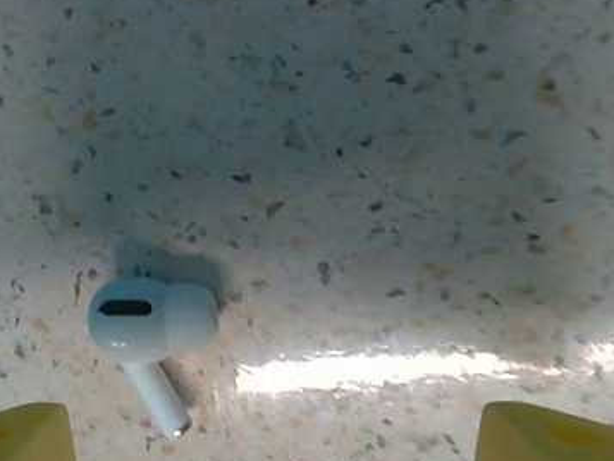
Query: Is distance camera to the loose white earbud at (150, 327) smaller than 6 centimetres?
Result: nope
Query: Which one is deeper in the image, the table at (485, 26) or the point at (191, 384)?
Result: the point at (191, 384)
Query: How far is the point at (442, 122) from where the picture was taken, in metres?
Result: ~0.108 metres
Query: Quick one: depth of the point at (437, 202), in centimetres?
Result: ~11.2 centimetres
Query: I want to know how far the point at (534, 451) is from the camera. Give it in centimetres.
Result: ~7.9 centimetres
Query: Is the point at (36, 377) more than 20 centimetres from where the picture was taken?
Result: nope
